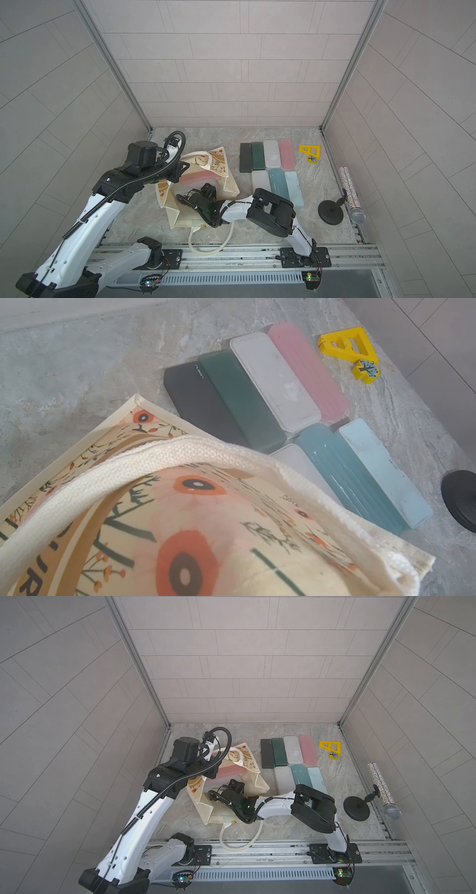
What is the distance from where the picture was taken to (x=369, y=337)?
809mm

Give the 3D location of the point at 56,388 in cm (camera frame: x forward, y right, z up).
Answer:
(43.6, -28.0, 8.3)

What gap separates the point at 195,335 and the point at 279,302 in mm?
238

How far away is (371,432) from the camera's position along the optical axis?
0.594 m

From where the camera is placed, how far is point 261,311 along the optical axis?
688 mm

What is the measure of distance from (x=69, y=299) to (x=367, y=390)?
23.11 inches

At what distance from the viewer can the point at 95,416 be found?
0.435m

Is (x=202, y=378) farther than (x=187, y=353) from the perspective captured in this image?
No

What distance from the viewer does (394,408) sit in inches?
26.73

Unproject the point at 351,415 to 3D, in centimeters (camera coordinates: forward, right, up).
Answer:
(63.0, 21.5, 5.1)

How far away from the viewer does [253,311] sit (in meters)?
0.680

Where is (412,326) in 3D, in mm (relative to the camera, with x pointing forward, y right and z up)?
(803, 395, 254)

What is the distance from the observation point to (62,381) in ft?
1.462

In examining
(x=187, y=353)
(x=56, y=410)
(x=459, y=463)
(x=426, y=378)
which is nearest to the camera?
(x=56, y=410)

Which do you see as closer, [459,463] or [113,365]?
[113,365]

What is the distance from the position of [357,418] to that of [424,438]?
0.173 m

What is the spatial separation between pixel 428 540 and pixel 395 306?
1.764ft

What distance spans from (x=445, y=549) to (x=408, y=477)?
13.0cm

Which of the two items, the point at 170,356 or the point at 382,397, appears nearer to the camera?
the point at 170,356

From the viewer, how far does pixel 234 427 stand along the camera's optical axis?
486mm

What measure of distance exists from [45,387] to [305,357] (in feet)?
1.515

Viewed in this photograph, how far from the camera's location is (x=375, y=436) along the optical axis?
59.4cm

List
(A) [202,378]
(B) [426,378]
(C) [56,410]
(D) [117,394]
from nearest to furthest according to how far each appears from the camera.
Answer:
(C) [56,410] → (D) [117,394] → (A) [202,378] → (B) [426,378]
